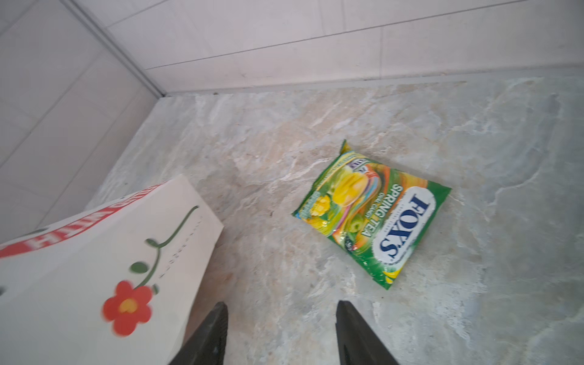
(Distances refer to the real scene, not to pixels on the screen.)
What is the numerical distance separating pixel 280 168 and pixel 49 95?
26.15 inches

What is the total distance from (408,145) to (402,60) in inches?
6.57

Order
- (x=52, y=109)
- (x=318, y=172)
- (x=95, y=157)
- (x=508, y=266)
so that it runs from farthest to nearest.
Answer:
(x=95, y=157), (x=52, y=109), (x=318, y=172), (x=508, y=266)

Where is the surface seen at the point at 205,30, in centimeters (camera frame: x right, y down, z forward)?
(-17.4, -35.6, 46.7)

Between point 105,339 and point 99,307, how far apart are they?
2.2 cm

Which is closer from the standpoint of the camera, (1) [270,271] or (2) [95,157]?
(1) [270,271]

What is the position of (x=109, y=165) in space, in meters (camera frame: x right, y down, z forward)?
(-0.564, -0.098, 0.672)

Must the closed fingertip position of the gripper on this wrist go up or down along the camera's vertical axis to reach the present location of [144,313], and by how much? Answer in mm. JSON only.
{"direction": "down", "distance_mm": 46}

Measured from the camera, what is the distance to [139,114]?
71.8cm

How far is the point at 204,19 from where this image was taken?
44.6 centimetres

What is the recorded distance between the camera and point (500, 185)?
0.787ft

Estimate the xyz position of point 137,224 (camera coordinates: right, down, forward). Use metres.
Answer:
(-0.150, 0.026, 0.214)

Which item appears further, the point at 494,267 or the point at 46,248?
the point at 494,267

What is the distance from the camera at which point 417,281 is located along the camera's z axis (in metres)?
0.23

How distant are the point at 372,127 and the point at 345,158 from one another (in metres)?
0.10

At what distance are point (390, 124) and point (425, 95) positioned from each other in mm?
71

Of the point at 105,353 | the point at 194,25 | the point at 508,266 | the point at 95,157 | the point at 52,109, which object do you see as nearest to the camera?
the point at 105,353

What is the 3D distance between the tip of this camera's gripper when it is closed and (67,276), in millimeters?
160

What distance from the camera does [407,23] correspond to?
316 mm

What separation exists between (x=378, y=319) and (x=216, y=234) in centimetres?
25.2

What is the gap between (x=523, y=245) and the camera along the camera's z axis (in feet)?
0.69

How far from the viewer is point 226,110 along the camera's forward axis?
0.53 m

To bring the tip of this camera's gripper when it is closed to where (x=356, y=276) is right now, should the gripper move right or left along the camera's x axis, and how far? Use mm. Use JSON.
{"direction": "right", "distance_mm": 96}

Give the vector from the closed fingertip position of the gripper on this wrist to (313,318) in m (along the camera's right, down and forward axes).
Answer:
(0.042, 0.091, 0.162)

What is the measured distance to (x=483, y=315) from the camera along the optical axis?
0.20 meters

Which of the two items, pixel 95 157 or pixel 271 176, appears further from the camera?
pixel 95 157

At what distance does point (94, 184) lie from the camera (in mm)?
649
